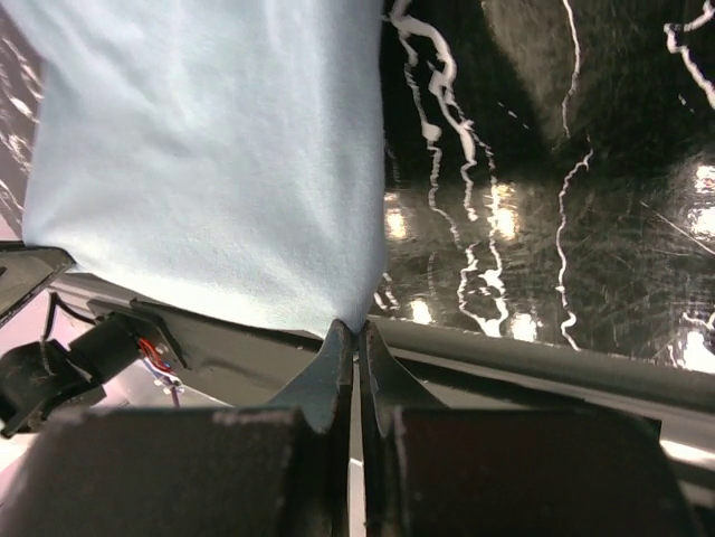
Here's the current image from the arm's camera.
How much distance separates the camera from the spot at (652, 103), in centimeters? 12.8 centimeters
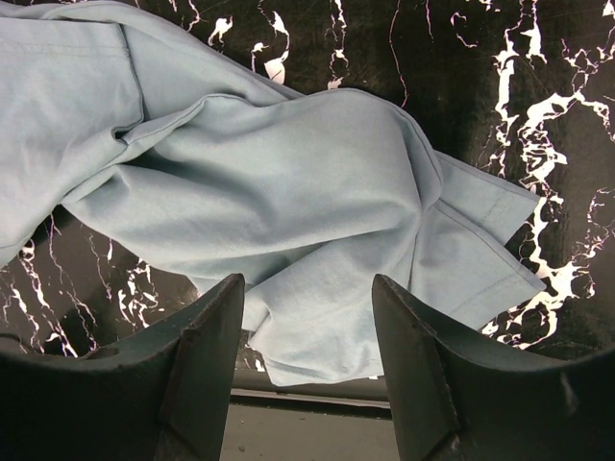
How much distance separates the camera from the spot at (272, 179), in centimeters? 26.0 centimeters
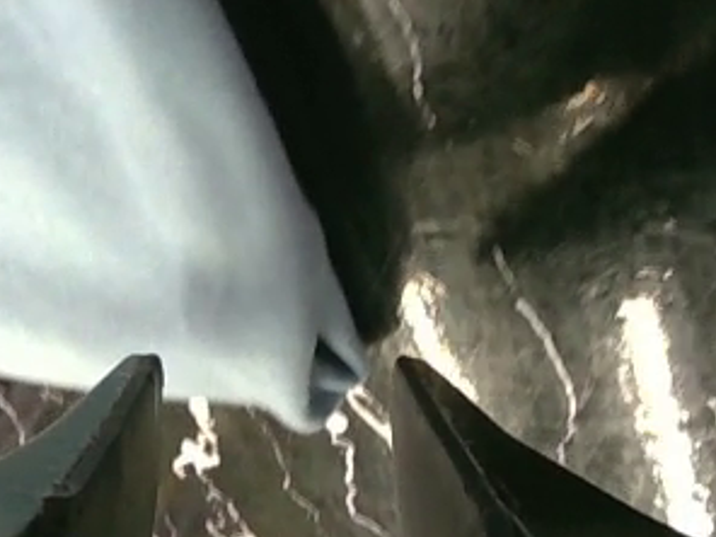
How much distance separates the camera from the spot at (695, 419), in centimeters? 15.0 centimeters
